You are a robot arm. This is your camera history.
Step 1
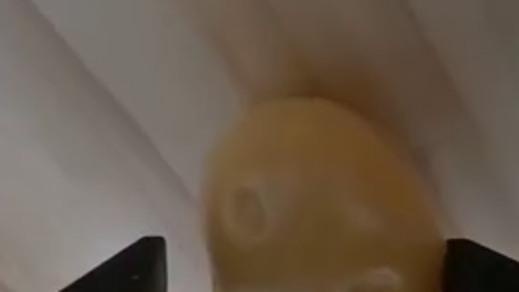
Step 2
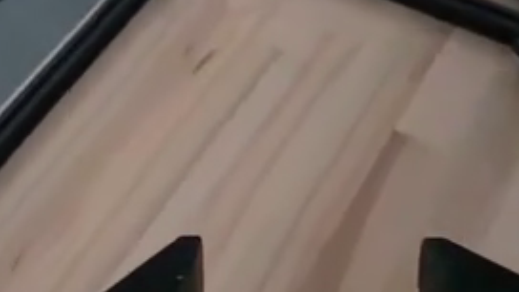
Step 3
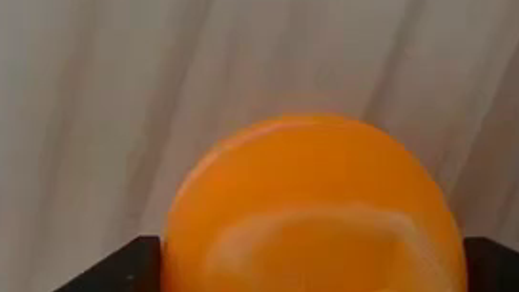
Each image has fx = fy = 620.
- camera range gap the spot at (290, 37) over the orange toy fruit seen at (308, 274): 4 centimeters.
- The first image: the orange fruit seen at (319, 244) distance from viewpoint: 10 centimeters.
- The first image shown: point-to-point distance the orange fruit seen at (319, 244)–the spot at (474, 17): 4 centimeters.
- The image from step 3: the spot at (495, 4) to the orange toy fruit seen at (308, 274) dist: 7 centimeters.
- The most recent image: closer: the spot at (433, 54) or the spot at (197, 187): The spot at (197, 187).
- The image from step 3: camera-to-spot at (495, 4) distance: 12 centimeters.
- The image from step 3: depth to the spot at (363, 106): 12 centimeters.
